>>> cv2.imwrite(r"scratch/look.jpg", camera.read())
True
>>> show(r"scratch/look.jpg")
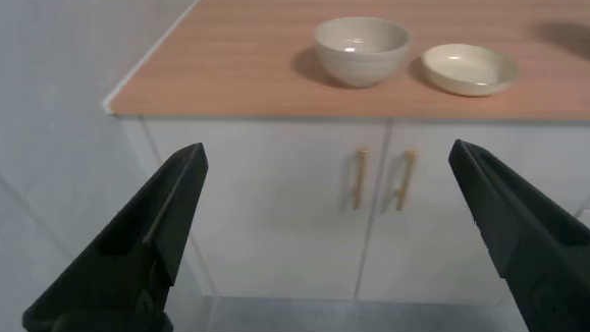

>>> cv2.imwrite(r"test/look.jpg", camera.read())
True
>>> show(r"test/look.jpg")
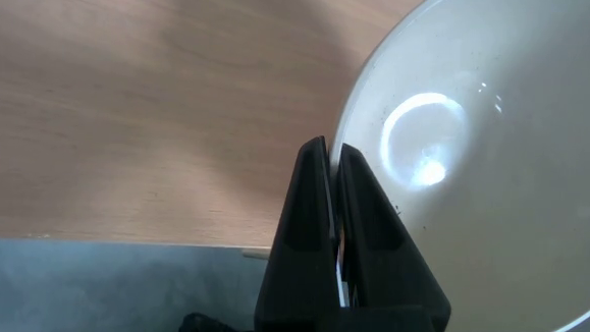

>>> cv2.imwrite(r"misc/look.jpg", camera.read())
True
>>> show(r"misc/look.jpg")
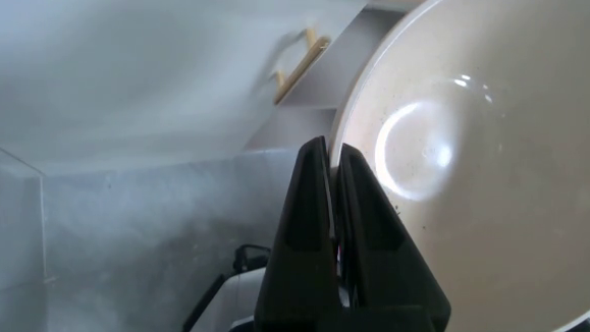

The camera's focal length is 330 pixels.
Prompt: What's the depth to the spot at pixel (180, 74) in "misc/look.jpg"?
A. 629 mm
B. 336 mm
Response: B. 336 mm

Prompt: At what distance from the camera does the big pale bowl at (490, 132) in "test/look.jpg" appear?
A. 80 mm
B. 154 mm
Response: B. 154 mm

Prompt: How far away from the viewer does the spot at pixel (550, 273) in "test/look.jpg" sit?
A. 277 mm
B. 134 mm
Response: B. 134 mm

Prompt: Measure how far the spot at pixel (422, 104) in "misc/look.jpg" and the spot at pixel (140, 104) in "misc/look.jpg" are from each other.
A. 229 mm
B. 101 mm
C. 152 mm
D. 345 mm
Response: D. 345 mm

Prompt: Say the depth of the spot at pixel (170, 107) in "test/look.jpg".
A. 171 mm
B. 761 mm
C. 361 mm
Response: A. 171 mm

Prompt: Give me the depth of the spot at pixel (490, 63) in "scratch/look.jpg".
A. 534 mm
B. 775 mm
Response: A. 534 mm

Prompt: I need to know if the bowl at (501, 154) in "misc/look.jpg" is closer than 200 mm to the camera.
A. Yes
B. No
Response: A. Yes

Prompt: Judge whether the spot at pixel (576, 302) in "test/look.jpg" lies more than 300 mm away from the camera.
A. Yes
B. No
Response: B. No

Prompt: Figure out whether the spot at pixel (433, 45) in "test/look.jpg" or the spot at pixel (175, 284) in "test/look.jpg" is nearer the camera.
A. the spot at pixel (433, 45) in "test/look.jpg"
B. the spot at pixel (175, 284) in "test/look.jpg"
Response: A. the spot at pixel (433, 45) in "test/look.jpg"

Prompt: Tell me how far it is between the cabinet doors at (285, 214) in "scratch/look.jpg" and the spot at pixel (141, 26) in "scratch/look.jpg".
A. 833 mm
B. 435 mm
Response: B. 435 mm

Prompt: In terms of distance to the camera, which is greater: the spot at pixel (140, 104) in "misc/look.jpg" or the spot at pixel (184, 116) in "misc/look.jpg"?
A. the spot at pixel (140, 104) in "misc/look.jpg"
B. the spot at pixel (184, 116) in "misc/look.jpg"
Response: B. the spot at pixel (184, 116) in "misc/look.jpg"

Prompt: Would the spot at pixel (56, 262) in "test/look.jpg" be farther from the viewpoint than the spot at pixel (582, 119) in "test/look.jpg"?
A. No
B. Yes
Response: B. Yes

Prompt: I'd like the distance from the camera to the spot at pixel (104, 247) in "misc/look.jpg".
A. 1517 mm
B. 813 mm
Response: B. 813 mm

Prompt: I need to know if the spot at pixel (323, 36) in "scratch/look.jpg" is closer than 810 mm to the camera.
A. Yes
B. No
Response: A. Yes

